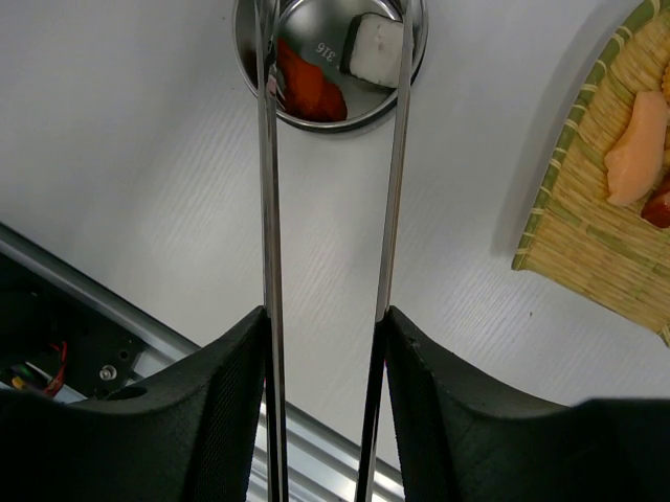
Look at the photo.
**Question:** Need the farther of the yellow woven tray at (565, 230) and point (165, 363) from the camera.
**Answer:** point (165, 363)

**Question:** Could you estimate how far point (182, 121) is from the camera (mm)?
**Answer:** 323 mm

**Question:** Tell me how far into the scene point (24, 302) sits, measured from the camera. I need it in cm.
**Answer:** 32.9 cm

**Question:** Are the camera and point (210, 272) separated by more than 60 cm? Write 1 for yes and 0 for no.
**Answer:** 0

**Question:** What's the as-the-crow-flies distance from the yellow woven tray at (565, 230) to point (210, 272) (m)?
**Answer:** 0.269 m

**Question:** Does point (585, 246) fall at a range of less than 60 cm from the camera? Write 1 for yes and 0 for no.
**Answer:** 1

